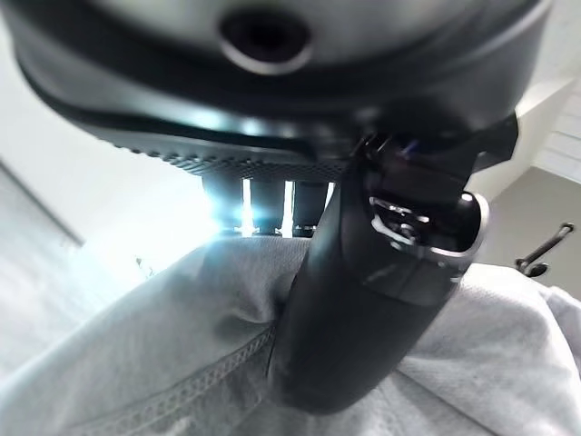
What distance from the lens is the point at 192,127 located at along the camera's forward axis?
0.06 metres

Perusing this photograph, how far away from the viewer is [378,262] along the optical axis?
70 mm

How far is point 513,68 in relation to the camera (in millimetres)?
52

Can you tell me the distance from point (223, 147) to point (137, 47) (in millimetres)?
25

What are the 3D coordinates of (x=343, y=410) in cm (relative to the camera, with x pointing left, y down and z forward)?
(-1.5, 6.6, 10.0)

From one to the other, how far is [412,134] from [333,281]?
0.141ft

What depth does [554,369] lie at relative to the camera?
0.363 ft

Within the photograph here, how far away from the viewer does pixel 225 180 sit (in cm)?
10.1

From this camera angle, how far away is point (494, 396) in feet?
0.34

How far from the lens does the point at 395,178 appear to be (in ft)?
0.23

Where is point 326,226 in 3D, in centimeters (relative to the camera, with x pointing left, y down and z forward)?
(-0.7, -0.1, 7.9)

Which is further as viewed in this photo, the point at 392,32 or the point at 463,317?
the point at 463,317

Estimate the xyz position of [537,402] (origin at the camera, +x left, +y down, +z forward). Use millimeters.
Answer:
(-95, 70, 110)

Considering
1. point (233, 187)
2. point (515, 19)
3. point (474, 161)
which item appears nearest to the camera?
point (515, 19)

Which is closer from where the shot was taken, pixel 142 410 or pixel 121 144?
pixel 121 144

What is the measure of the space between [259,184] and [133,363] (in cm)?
8.6

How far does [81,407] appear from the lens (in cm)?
10.8

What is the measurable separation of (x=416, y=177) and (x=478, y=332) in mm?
82

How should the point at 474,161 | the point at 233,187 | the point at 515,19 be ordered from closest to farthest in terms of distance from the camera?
1. the point at 515,19
2. the point at 474,161
3. the point at 233,187

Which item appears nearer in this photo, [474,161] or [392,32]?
[392,32]

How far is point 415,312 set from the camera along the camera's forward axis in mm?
77
